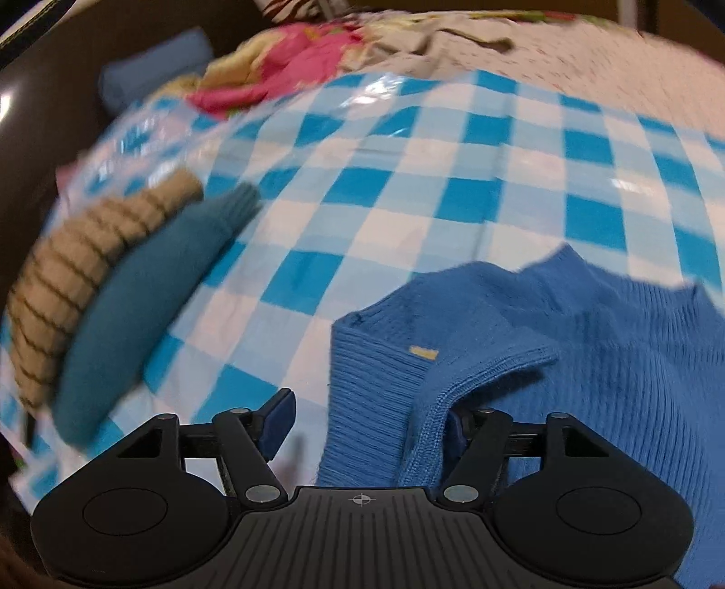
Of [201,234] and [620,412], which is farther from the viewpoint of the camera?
[201,234]

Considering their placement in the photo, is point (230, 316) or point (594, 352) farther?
point (230, 316)

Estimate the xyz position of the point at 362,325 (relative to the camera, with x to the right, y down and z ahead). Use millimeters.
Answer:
(0, 7, 218)

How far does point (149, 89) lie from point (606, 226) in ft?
3.267

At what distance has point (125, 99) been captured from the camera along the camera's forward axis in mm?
569

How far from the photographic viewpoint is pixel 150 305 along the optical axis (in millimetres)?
265

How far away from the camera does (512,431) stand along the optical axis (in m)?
0.080

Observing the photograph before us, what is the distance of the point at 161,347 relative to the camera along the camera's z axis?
11.04 inches

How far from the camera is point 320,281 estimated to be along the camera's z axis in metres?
0.263

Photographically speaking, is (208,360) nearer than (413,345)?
No

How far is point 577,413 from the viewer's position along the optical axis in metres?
0.145

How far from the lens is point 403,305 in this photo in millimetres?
217

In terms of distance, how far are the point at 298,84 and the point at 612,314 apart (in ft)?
2.119

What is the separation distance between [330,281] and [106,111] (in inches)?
35.68

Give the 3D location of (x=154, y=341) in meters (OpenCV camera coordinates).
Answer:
(-0.197, 0.027, 0.277)

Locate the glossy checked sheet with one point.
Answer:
(407, 190)

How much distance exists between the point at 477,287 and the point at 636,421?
0.417ft

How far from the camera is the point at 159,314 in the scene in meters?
0.273
